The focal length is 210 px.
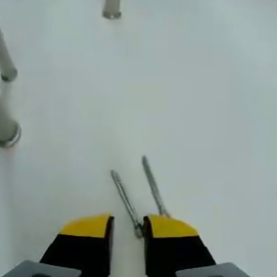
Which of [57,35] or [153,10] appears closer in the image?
[57,35]

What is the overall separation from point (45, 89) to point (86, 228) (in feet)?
0.426

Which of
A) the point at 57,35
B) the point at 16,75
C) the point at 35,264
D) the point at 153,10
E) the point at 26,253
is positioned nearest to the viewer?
the point at 35,264

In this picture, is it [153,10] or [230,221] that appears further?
[153,10]

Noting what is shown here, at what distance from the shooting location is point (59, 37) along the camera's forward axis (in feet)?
0.679

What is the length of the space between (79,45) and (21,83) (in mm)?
78

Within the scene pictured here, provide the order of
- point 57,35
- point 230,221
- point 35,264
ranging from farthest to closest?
point 57,35, point 230,221, point 35,264

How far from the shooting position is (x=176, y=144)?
167 millimetres

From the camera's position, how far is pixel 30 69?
17.8 cm

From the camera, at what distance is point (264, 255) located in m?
0.133

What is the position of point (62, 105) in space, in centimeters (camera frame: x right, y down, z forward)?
(-6.3, -2.8, 16.5)

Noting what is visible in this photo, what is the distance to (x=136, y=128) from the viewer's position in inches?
6.58

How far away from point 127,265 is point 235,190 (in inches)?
4.06

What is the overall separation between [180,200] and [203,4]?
36.6 centimetres

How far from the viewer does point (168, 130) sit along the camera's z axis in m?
0.172

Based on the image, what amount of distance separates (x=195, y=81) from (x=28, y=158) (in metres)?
0.173

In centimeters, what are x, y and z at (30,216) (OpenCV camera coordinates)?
(-7.2, 5.4, 11.9)

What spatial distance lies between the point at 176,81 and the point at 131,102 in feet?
0.184

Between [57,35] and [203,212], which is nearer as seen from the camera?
[203,212]

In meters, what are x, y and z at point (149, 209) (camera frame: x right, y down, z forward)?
(0.008, 0.050, 0.139)

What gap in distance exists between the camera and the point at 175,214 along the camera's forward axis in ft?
0.461

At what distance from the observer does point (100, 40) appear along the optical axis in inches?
8.41

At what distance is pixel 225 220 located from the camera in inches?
5.65
